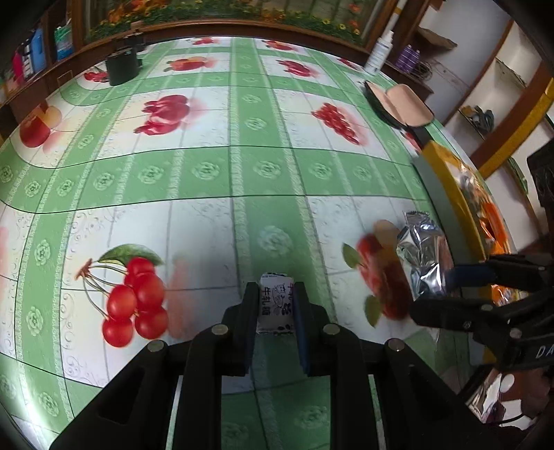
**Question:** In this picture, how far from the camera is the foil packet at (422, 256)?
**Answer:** ~105 mm.

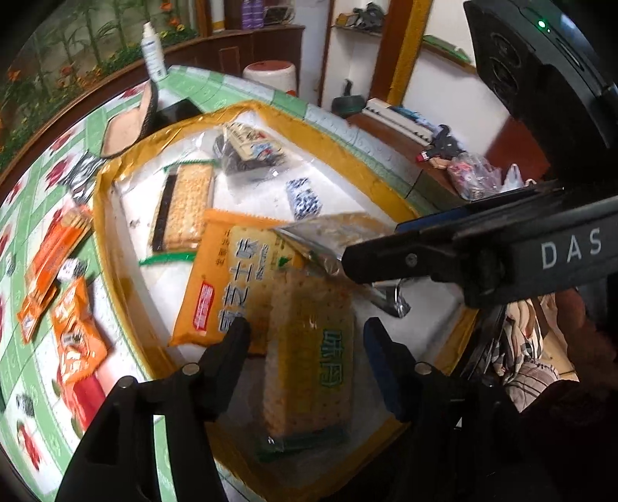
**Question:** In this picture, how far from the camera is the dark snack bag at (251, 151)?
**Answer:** ~173 mm.

